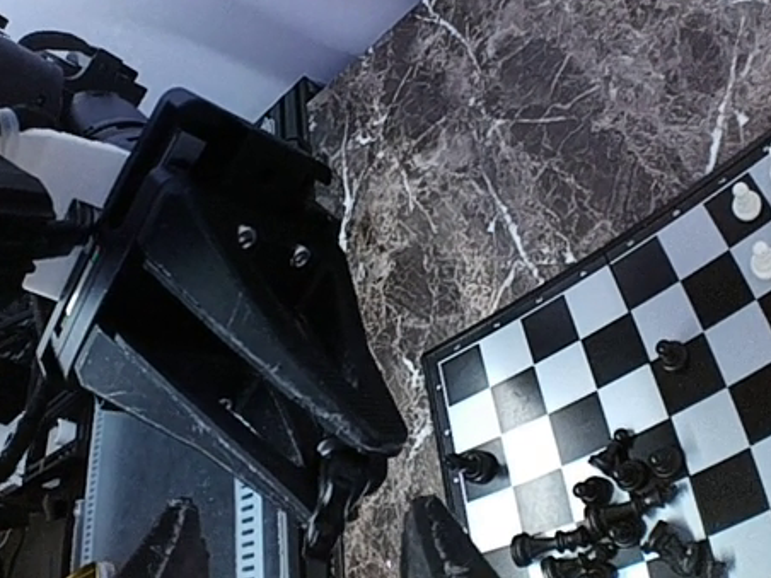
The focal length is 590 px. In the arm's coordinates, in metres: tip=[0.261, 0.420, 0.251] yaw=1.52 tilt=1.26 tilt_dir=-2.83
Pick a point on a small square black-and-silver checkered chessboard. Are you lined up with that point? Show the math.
Small square black-and-silver checkered chessboard: at (534, 387)
Where the gripper would land, going straight down: (651, 536)
Error right in the picture ≈ -0.054 m
Error up in the picture ≈ 0.098 m
Picture right, in the arm's axes = (cos(yaw), sin(yaw)) = (cos(1.52), sin(1.52)) = (0.051, 0.999)
Picture up, in the arm's axes = (-sin(yaw), cos(yaw)) = (-0.999, 0.051)
Move = error right × picture right + error up × picture up = -0.054 × (0.051, 0.999) + 0.098 × (-0.999, 0.051) = (-0.101, -0.049) m
Goal = tip + move = (0.261, 0.420) + (-0.101, -0.049) = (0.160, 0.371) m
Length of the move = √((-0.101)² + (-0.049)²) = 0.112 m
Lined up (within 0.02 m)? 0.112 ≥ 0.02, so no
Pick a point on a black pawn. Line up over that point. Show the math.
Black pawn: at (478, 466)
Where the gripper would land, going straight down: (651, 536)
Error right in the picture ≈ -0.092 m
Error up in the picture ≈ 0.061 m
Picture right, in the arm's axes = (cos(yaw), sin(yaw)) = (cos(1.52), sin(1.52)) = (0.051, 0.999)
Picture up, in the arm's axes = (-sin(yaw), cos(yaw)) = (-0.999, 0.051)
Move = error right × picture right + error up × picture up = -0.092 × (0.051, 0.999) + 0.061 × (-0.999, 0.051) = (-0.066, -0.089) m
Goal = tip + move = (0.261, 0.420) + (-0.066, -0.089) = (0.195, 0.331) m
Length of the move = √((-0.066)² + (-0.089)²) = 0.111 m
Lined up already (within 0.02 m)? 0.111 ≥ 0.02, so no
